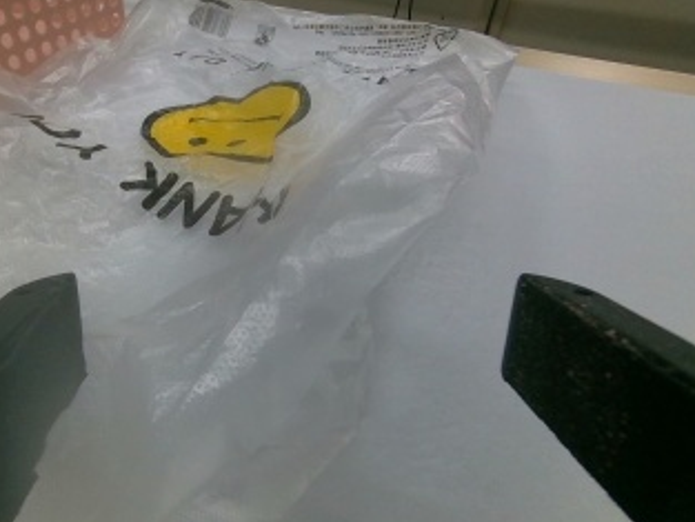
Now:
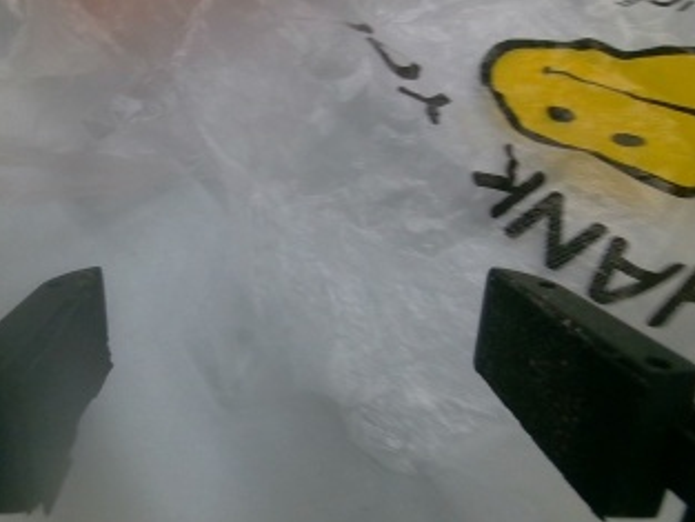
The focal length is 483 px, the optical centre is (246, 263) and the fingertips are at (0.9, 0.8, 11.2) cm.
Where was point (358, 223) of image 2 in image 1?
[45, 240]
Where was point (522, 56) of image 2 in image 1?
[171, 115]
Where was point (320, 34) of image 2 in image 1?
out of view
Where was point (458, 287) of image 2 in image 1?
[124, 259]
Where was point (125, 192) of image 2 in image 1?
out of view
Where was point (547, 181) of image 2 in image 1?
[180, 177]
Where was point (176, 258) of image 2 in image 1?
out of view
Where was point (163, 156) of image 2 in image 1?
out of view
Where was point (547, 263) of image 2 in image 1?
[184, 225]
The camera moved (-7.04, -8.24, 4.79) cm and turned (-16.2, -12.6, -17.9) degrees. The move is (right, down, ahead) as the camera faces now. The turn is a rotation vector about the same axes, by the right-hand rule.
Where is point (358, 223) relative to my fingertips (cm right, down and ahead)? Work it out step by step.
Match in image 1: (45, 240)
Lens distortion: small
Corrected for the turn = (45, 240) rotated by (16.2, 12.6, 17.9) degrees = (188, 59)
Disparity in x = 188 − 358 = -170 px
Pixels from centre = 188 − 246 = -58 px
Depth = (focal length × move right − pixels from centre × move ahead) ÷ disparity = (483 × (-7.04) − (-58) × 4.79) ÷ (-170) = (-3400.32 − (-277.82)) ÷ (-170) = -3122.5 ÷ (-170) = 18.4 cm
Right of the camera = (x − centre x) × depth ÷ focal length = (358 − 246) × 18.4 ÷ 483 = 4.3 cm
Down from the camera = (y − centre y) × depth ÷ focal length = (223 − 263) × 18.4 ÷ 483 = -1.5 cm
Offset = (right, down, depth) − fingertips = (4.3, -1.5, 18.4) − (0.9, 0.8, 11.2) = (3.4, -2.3, 7.2) cm
Would closing now pinch that exact spot? no
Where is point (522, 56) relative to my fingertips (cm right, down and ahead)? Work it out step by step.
Match in image 1: (171, 115)
Lens distortion: small
Corrected for the turn = (171, 115) rotated by (16.2, 12.6, 17.9) degrees = (354, -53)
Disparity in x = 354 − 522 = -168 px
Pixels from centre = 354 − 246 = 108 px
Depth = (focal length × move right − pixels from centre × move ahead) ÷ disparity = (483 × (-7.04) − 108 × 4.79) ÷ (-168) = (-3400.32 − 517.32) ÷ (-168) = -3917.64 ÷ (-168) = 23.3 cm
Right of the camera ≈ 13.5 cm
Down from the camera ≈ -10.1 cm
Offset = (right, down, depth) − fingertips = (13.5, -10.1, 23.3) − (0.9, 0.8, 11.2) = (12.6, -10.9, 12.1) cm
Would closing now pinch that exact spot? no
